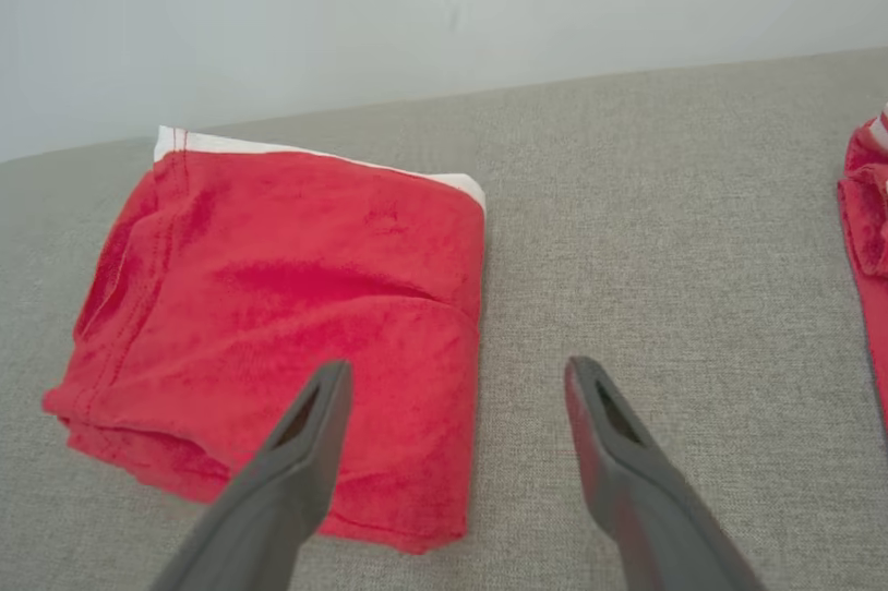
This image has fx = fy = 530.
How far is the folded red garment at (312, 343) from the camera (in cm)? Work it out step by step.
Physical size ≈ 16.2 cm
Edges: (83, 306), (476, 370)
Apparent size = √((476 - 83)² + (370 - 306)²) = 398 px
Distance = focal length × physical size / apparent size = 530 × 16.2 / 398 = 21.6 cm
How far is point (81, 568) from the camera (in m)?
0.207
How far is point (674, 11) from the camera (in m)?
0.460
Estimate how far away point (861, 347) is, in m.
0.194
